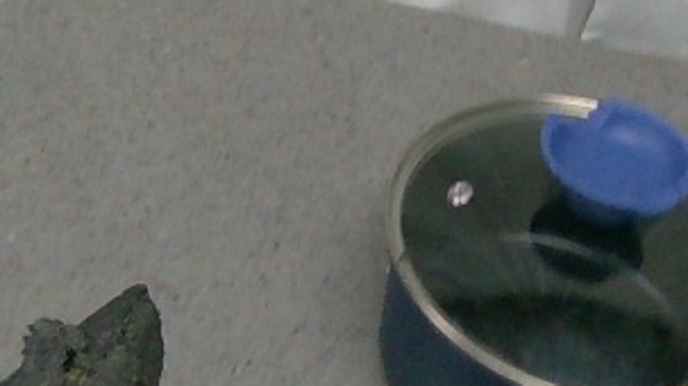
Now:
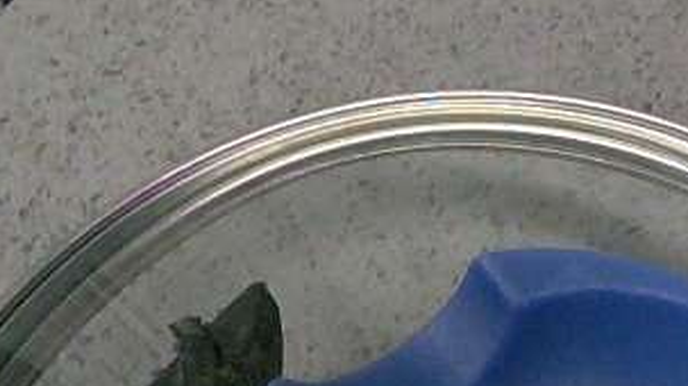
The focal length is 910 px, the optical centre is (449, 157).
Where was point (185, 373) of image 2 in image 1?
on the gripper
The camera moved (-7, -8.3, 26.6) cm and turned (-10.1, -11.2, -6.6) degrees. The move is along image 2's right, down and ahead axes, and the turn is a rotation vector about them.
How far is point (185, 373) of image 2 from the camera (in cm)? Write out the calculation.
Match in image 1: it moves with the camera, so can't triangulate
Depth ~ 8.2 cm
